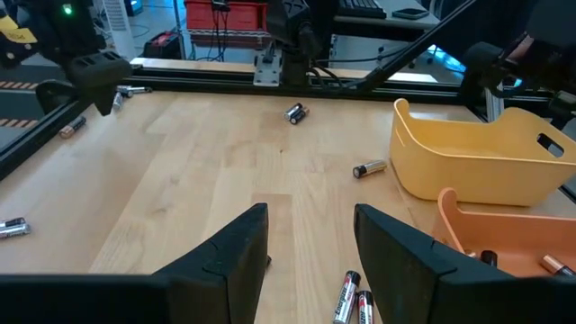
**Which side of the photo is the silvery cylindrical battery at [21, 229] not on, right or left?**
Right.

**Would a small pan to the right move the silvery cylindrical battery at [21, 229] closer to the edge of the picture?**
Yes.

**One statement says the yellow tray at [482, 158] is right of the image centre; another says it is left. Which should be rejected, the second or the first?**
The second.

